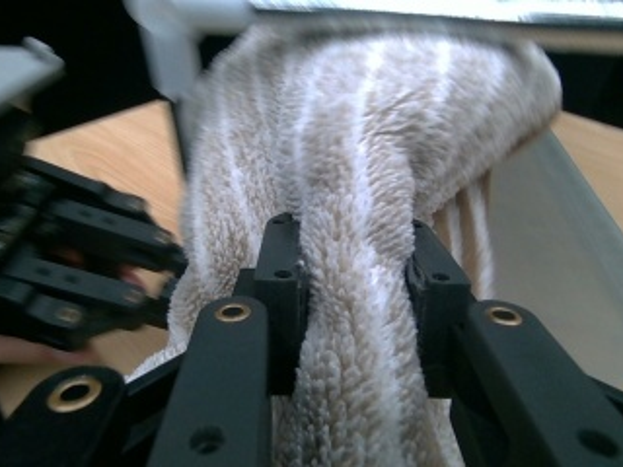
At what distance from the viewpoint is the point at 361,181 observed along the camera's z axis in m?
0.087

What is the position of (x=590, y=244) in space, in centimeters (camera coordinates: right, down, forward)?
(21.7, 0.8, 32.7)

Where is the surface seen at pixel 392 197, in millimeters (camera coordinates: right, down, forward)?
(17, -7, 87)

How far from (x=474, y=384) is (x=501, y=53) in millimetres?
74

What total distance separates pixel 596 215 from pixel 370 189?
35.4 centimetres

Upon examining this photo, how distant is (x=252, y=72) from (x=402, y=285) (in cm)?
6.8

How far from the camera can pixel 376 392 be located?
0.071 meters

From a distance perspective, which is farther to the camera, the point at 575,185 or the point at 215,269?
the point at 575,185

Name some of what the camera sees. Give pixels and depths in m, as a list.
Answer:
- towel [355, 176]: 0.088 m

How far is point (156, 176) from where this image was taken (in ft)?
1.254

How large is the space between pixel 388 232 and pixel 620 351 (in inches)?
9.79

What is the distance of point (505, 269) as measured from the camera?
0.303 meters

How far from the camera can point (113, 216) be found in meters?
0.181

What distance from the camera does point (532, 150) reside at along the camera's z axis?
436 mm

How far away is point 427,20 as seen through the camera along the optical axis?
0.096 meters

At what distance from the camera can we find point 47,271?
0.514ft

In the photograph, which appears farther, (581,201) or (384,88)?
(581,201)

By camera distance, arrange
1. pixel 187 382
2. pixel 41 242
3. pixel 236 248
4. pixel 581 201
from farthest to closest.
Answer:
1. pixel 581 201
2. pixel 41 242
3. pixel 236 248
4. pixel 187 382
